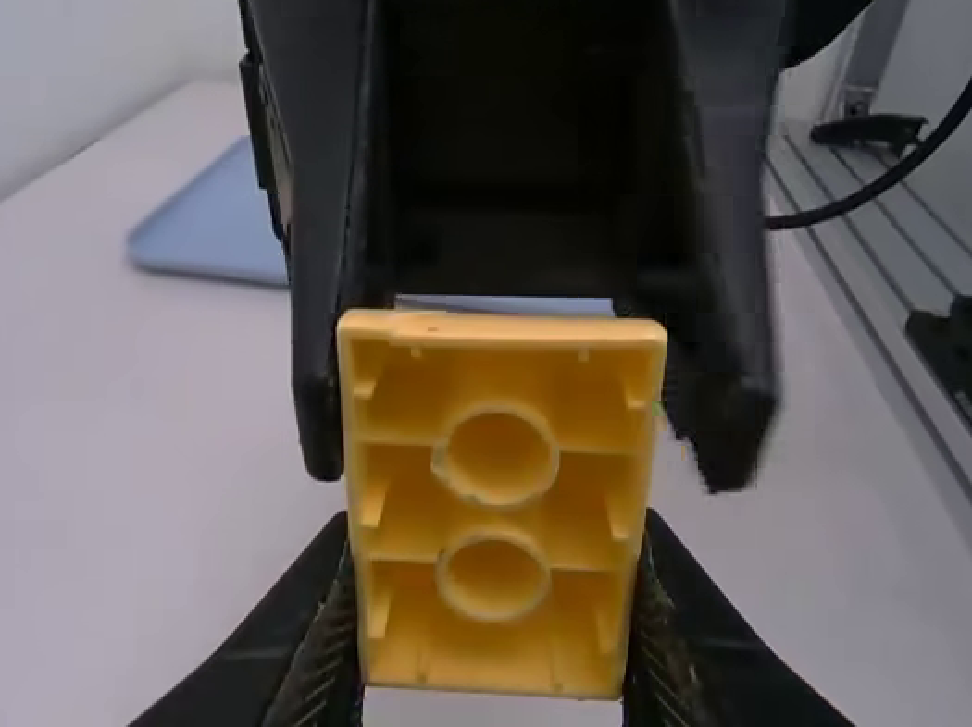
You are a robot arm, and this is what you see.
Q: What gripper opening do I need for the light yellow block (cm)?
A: 3.2 cm.
